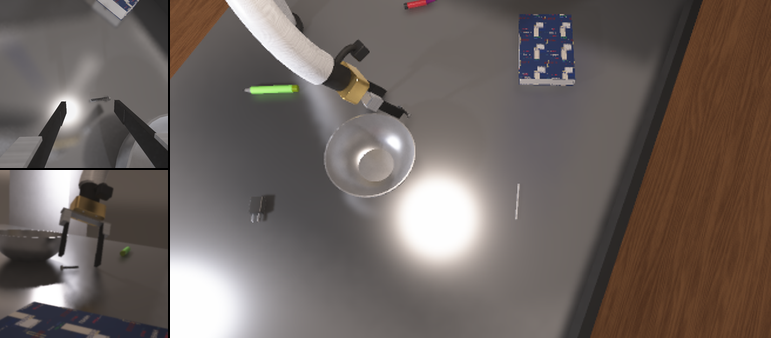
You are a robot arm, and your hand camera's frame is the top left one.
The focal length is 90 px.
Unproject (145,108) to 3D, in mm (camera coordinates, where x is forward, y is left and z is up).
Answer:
(197, -142, -58)

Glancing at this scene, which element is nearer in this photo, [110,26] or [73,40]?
[73,40]

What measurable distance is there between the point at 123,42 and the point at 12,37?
274mm

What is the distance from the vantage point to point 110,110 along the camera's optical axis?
17.4 cm

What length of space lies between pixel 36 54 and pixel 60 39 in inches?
2.63

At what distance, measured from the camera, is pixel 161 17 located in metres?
0.37

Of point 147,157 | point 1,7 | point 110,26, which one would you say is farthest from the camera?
point 110,26

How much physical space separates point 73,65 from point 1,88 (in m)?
0.13

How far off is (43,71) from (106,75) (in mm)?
134

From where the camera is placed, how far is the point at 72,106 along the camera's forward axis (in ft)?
0.51

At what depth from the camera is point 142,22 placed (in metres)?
0.32

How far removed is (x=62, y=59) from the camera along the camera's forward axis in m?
0.18

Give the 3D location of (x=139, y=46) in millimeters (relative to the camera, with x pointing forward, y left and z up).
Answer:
(267, -174, 117)

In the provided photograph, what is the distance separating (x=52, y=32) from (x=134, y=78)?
9.06 inches

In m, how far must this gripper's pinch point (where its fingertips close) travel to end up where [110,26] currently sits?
0.25

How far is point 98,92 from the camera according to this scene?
18.0 centimetres

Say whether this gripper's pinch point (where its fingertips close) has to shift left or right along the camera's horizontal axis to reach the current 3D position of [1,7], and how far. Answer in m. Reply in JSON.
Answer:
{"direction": "left", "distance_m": 0.189}

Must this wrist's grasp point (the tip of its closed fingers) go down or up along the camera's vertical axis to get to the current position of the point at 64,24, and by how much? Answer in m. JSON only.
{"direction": "up", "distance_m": 0.188}

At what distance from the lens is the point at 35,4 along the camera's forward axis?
21.1 cm

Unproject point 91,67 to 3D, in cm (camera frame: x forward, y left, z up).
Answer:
(19.5, -1.8, 3.7)

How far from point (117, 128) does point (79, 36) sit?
0.23m

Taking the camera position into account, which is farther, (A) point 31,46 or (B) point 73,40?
(B) point 73,40

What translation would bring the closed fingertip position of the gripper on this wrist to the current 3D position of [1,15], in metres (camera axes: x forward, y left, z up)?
(0.030, 0.183, 0.181)

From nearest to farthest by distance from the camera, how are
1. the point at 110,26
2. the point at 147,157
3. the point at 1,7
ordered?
the point at 147,157
the point at 1,7
the point at 110,26

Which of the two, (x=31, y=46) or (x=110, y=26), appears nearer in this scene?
(x=31, y=46)

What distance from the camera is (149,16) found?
0.35 meters

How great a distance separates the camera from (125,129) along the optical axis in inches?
6.68
